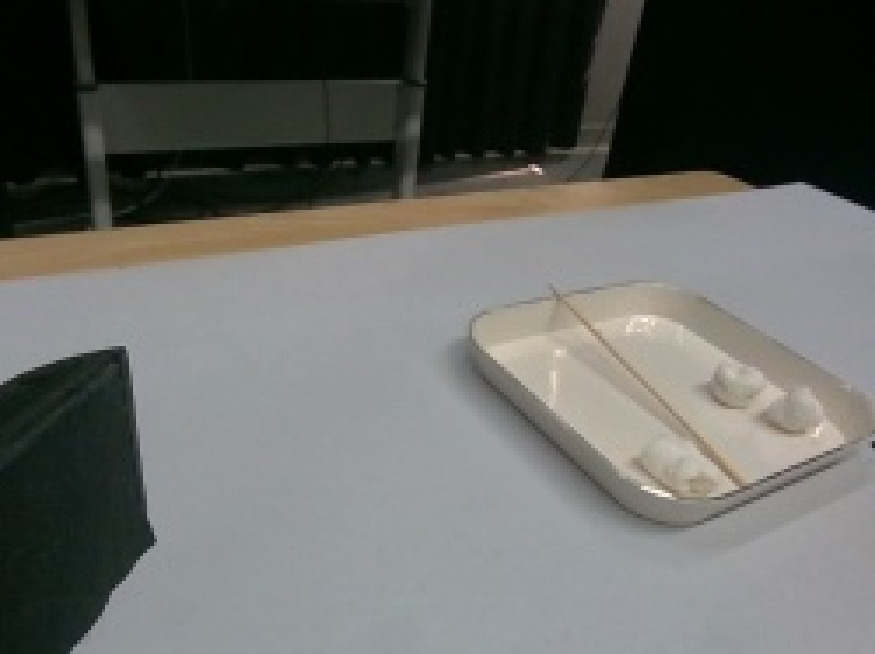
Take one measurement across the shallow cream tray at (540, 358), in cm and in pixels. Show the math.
True size: about 15.5 cm
Edges: (509, 309), (794, 480)
Apparent size = sqrt((794 - 509)^2 + (480 - 309)^2) = 332 px
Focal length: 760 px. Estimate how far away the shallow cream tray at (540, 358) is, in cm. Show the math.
Distance = focal length * true size / apparent size = 760 * 15.5 / 332 = 35.5 cm
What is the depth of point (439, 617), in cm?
24.0
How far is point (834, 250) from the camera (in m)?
0.57
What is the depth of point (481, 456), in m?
0.31
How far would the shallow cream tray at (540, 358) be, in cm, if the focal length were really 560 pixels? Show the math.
Distance = focal length * true size / apparent size = 560 * 15.5 / 332 = 26.1 cm
